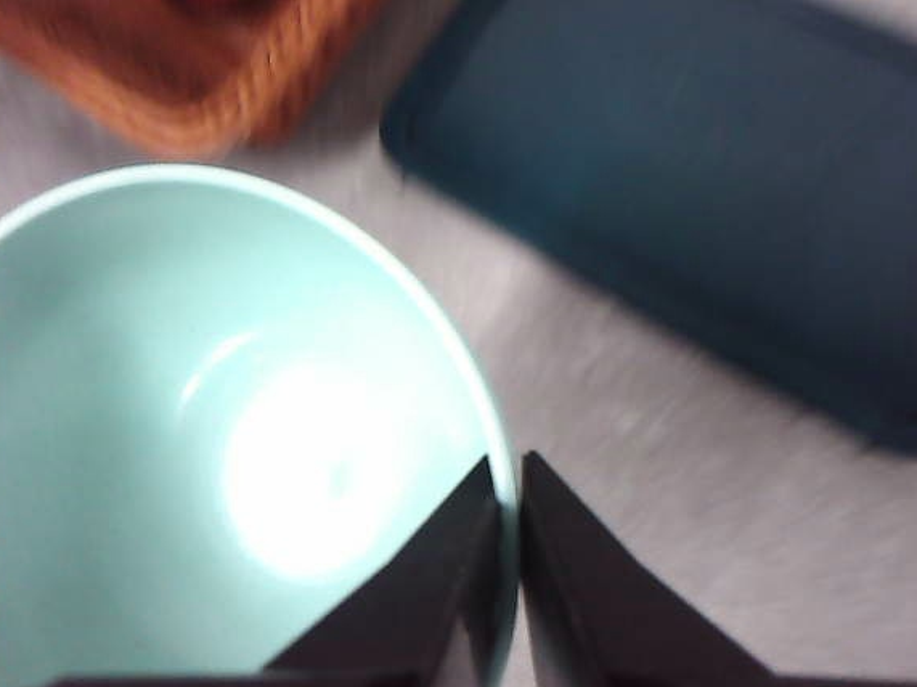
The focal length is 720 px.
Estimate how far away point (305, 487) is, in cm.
16.5
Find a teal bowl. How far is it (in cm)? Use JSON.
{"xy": [224, 453], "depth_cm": 16.8}
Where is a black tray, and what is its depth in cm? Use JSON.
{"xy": [720, 180], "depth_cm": 29.8}
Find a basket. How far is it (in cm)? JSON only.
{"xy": [256, 82], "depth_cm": 27.8}
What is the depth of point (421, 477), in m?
0.15
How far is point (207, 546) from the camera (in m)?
0.17
